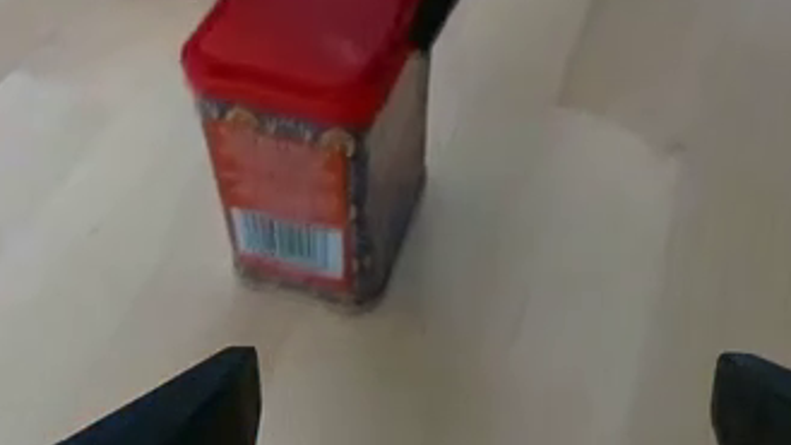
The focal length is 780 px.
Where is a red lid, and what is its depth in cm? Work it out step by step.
Position in the image: (296, 51)
Endpoints: (217, 1), (406, 37)
Size in the image = sqrt((406 - 217)^2 + (37 - 1)^2) = 192 px
Real size ≈ 4.4 cm
Distance = focal length * real size / size in the image = 780 * 4.4 / 192 = 17.9 cm
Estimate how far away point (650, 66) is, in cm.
29.3
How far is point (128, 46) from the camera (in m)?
0.290
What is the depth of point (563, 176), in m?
0.258
